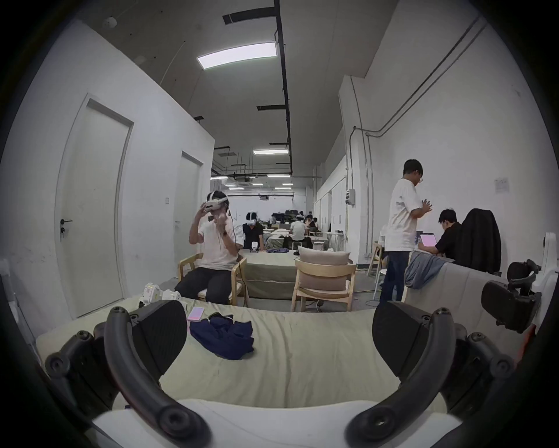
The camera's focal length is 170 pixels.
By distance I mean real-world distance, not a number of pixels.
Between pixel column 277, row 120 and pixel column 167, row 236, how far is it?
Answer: around 622.6 cm
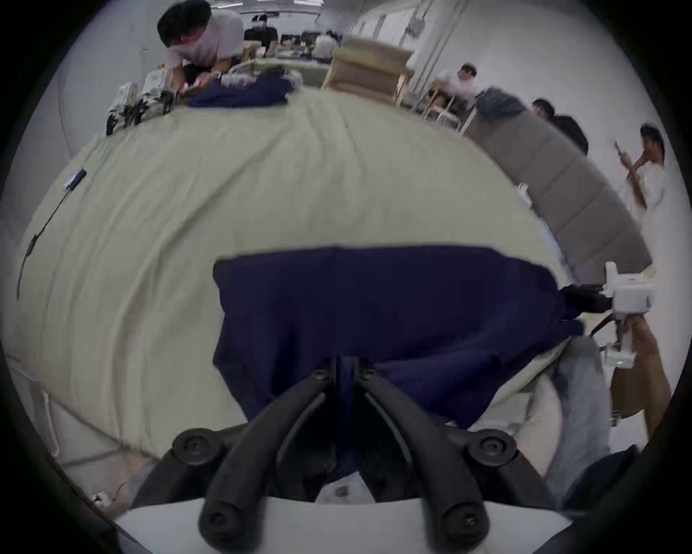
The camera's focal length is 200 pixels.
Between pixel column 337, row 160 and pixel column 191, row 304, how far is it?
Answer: around 31.2 cm
